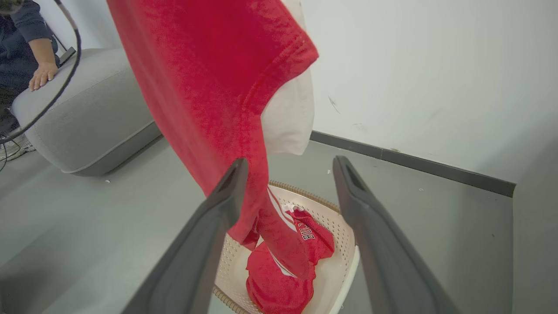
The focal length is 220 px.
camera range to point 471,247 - 47 centimeters.
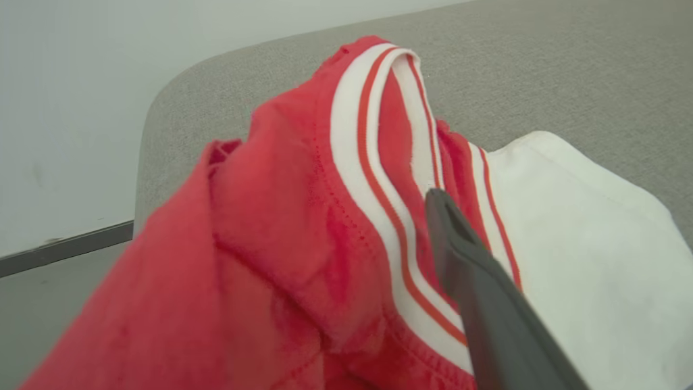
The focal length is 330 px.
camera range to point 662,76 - 25 centimeters.
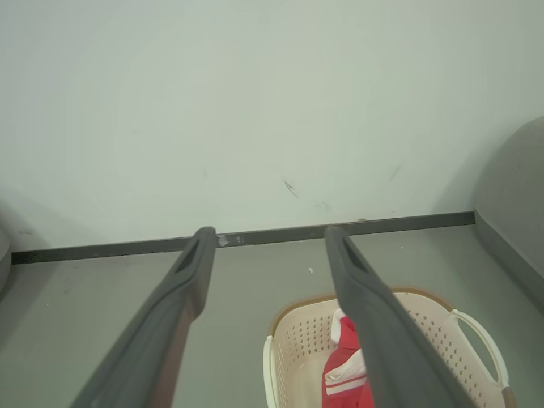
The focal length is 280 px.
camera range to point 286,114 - 58 centimeters.
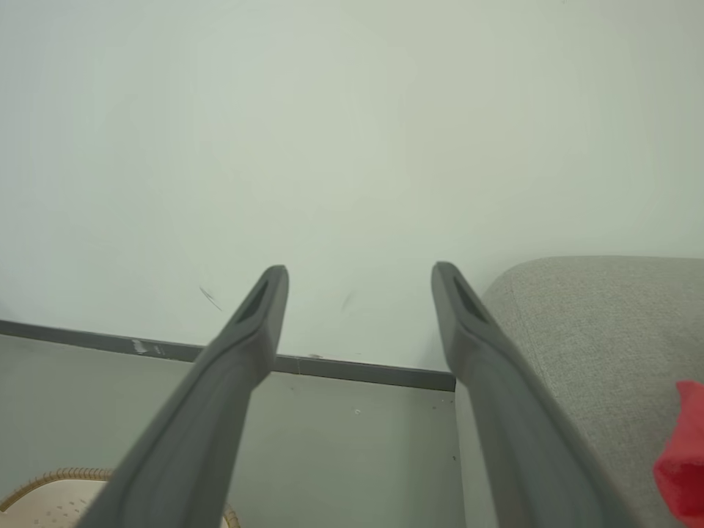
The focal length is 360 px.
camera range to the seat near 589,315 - 31 centimeters.
